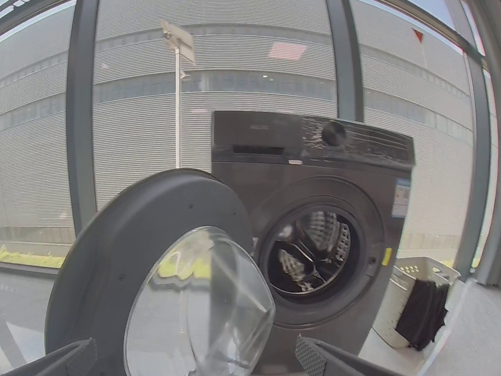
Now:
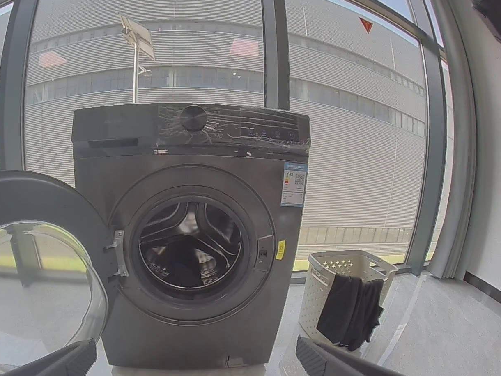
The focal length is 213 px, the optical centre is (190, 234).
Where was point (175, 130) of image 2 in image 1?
[318, 143]
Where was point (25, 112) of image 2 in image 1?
[93, 112]
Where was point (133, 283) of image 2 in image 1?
hidden
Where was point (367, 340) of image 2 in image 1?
[432, 340]
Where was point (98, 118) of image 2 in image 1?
[243, 124]
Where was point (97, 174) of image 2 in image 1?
[238, 180]
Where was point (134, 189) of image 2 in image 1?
[275, 197]
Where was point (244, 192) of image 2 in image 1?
[366, 204]
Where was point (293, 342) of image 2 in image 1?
[370, 345]
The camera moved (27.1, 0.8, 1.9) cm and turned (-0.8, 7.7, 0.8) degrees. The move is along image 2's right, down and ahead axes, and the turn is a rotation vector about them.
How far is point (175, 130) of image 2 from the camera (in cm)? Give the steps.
Match in image 1: (318, 143)
Lens distortion: too large to triangulate
Depth ≈ 45.2 cm
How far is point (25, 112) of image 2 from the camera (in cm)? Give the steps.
Match in image 1: (93, 112)
Lens distortion: too large to triangulate
Depth ≈ 96.9 cm
